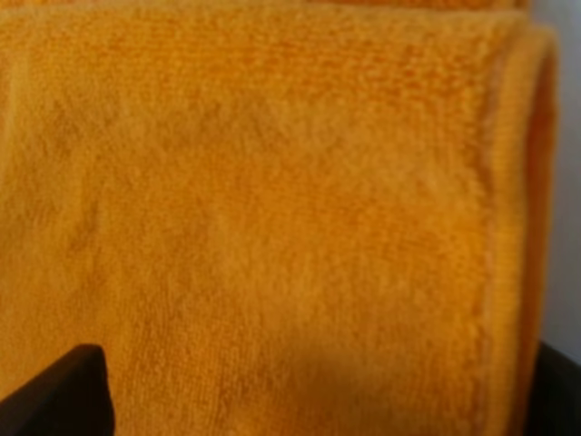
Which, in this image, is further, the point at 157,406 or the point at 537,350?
the point at 157,406

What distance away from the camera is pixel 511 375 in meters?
0.108

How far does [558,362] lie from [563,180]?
1.40 inches

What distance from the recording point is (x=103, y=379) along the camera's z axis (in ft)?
0.366

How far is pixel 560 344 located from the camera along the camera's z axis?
0.385 feet

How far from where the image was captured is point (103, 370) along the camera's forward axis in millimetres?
113

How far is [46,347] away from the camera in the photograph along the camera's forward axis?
0.580ft

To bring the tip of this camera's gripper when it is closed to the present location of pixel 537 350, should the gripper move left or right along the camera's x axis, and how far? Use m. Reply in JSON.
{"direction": "right", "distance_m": 0.047}

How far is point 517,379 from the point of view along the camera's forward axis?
0.356ft

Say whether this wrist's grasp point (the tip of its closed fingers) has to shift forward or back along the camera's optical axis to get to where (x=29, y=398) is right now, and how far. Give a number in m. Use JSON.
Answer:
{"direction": "back", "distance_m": 0.030}

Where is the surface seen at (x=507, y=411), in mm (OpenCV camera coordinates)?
(42, 38, 109)

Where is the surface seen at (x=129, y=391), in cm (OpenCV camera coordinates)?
(-4.6, 4.9, 15.9)

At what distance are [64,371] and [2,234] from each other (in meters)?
0.100

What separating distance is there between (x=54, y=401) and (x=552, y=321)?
0.097 m

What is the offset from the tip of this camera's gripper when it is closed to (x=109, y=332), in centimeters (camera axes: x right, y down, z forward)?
(-5.6, 0.4, 4.3)

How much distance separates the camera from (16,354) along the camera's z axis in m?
0.182

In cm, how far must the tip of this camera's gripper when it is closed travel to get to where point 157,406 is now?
5.7

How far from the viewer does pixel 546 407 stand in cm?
10.7

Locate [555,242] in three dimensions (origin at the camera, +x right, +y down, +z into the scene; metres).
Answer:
(0.054, 0.005, 0.114)

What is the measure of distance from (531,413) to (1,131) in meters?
0.163

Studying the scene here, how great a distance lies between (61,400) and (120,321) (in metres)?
0.071

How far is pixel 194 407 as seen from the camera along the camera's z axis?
0.492ft

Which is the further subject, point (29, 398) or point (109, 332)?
point (109, 332)
